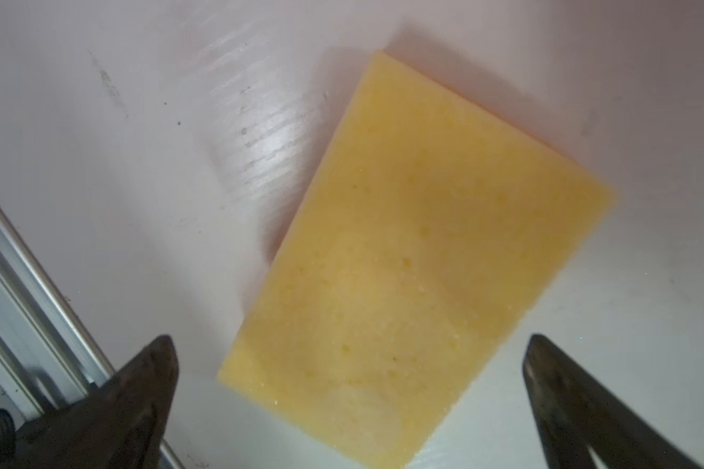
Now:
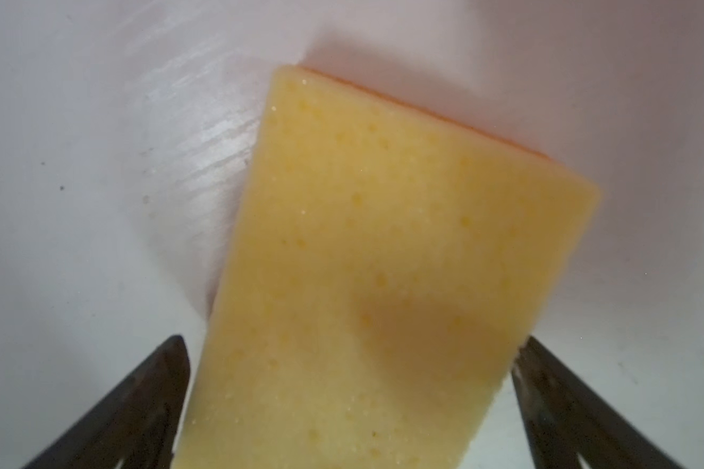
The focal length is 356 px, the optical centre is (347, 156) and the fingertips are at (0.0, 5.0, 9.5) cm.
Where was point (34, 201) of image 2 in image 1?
[157, 137]
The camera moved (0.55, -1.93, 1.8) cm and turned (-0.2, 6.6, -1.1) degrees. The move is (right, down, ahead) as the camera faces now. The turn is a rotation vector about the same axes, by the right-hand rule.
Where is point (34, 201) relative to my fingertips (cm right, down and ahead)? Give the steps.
Match in image 1: (157, 137)
Lens distortion: small
Without the rotation = (157, 137) rotated by (0.2, -6.6, 1.1) degrees = (101, 130)
Disparity in y = 130 − 201 = -71 px
Pixels from centre = 130 − 156 = -26 px
Depth = (focal length × move down − pixels from centre × move ahead) ÷ disparity = (356 × (-1.93) − (-26) × 1.8) ÷ (-71) = (-687.08 − (-46.8)) ÷ (-71) = -640.28 ÷ (-71) = 9.0 cm
Right of the camera = (x − centre x) × depth ÷ focal length = (34 − 347) × 9.0 ÷ 356 = -7.9 cm
Down from the camera = (y − centre y) × depth ÷ focal length = (201 − 156) × 9.0 ÷ 356 = 1.1 cm
Offset = (right, down, depth) − fingertips = (-7.9, 1.1, 9.0) − (0.0, 5.0, 9.5) = (-7.9, -3.9, -0.5) cm
If I closed now, would that point be between the fingertips? no
